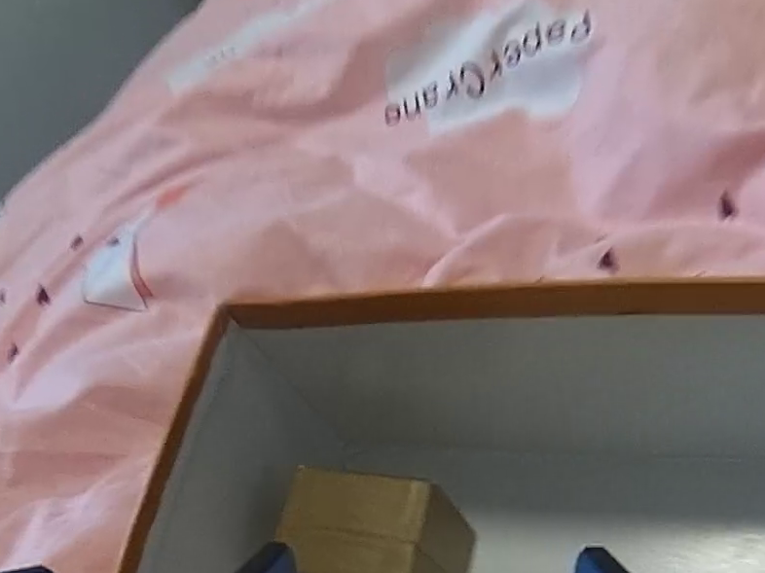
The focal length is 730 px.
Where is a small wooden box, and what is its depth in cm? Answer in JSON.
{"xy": [384, 542], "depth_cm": 25.5}
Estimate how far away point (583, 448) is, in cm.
30.6
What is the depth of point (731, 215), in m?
0.389
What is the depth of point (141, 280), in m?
0.405
